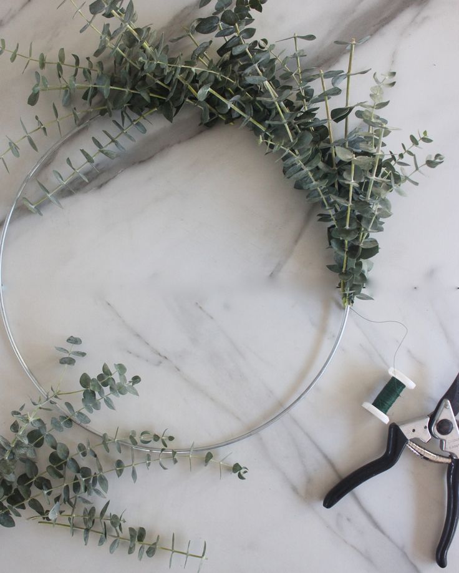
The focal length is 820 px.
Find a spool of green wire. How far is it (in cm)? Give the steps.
Position in the image: (389, 395)
Edges: (373, 415), (404, 374)
Apparent span = √((404 - 373)² + (415 - 374)²) = 51 px
Actual span ≈ 4.9 cm
Depth = focal length · actual span / apparent span = 820 · 4.9 / 51 = 78.8 cm
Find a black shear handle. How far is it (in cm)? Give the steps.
Position in the image: (371, 467)
Edges: (323, 505), (407, 439)
Apparent span = √((407 - 323)² + (505 - 439)²) = 107 px
Actual span ≈ 10.3 cm
Depth = focal length · actual span / apparent span = 820 · 10.3 / 107 = 78.9 cm
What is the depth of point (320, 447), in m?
0.81
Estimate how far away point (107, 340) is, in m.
0.82
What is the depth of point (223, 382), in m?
0.81
